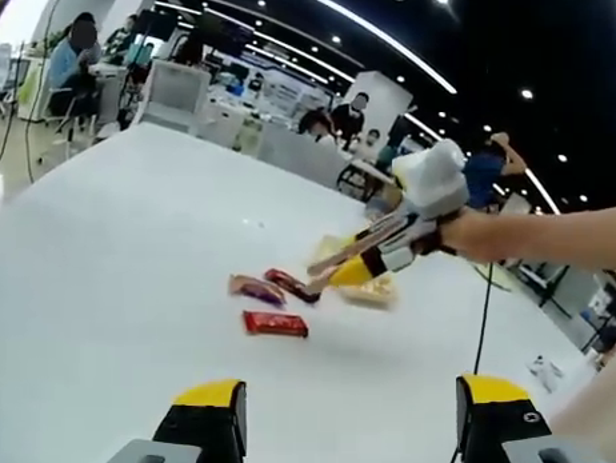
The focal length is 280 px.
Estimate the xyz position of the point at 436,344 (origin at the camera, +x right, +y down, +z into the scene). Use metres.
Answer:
(0.248, 0.222, 0.480)

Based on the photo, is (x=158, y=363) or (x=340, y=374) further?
(x=340, y=374)

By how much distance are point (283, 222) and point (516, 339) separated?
823mm

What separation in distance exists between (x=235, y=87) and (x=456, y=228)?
6.385 meters

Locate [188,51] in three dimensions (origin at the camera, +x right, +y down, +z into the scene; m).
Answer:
(-0.913, -1.309, 1.631)

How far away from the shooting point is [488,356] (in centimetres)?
51.8

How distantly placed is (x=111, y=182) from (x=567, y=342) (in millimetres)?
2060

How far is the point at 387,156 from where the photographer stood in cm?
391.8

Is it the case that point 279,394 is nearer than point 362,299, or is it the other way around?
point 279,394

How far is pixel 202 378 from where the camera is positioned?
9.50 inches

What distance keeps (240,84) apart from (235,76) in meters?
0.256

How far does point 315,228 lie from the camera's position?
738 mm

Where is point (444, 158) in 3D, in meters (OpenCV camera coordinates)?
(0.138, -0.078, 0.260)

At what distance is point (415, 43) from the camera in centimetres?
335.5

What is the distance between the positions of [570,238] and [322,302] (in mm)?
378

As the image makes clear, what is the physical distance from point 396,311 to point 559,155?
5.064 m

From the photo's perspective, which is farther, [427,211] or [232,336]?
[232,336]

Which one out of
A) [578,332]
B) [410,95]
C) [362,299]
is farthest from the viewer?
[410,95]

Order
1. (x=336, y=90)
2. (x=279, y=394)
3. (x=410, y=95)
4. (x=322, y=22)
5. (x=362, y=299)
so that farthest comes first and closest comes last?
(x=336, y=90) > (x=410, y=95) > (x=322, y=22) > (x=362, y=299) > (x=279, y=394)

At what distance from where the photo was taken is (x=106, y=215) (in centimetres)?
37.8

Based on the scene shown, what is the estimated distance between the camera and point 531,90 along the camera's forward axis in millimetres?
2609

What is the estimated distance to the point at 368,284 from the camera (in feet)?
1.793

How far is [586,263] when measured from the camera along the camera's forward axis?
204mm
